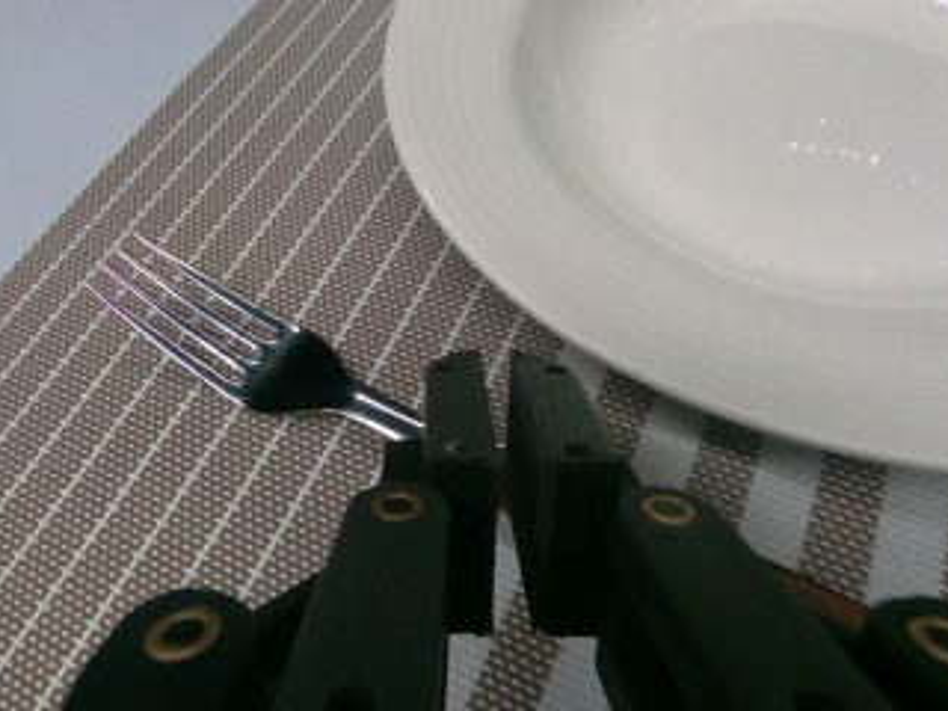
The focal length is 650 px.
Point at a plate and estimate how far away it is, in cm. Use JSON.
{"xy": [742, 179], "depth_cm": 15.9}
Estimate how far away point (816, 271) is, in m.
0.14
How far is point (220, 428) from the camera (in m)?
0.15
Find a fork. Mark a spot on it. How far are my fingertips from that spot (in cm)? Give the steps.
Where the fingertips would meet: at (478, 404), depth ≈ 11.2 cm
Fork: at (256, 356), depth ≈ 15.7 cm
Ahead = object depth - fingertip depth = 15.7 - 11.2 = 4.5 cm
Right of the fingertips ≈ -5.1 cm
Down from the fingertips ≈ -0.8 cm
Distance = sqrt(ahead^2 + right^2 + down^2) = sqrt(4.5^2 + (-5.1)^2 + (-0.8)^2) = 6.8 cm
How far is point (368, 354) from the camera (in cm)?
15.5
